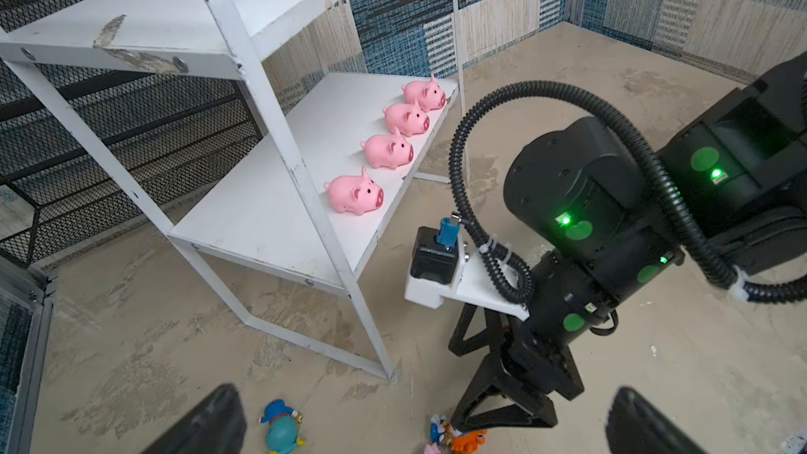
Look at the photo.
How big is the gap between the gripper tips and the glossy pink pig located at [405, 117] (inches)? 12.3
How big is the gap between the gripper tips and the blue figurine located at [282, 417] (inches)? 13.3
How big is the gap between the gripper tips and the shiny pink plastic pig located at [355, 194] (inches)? 9.0
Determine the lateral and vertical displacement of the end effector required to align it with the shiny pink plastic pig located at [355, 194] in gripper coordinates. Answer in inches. left by 2.3, down by 1.8
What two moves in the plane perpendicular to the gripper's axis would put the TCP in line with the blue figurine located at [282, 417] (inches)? left by 5.6, down by 10.0
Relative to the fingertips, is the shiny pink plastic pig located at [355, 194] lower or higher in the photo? higher
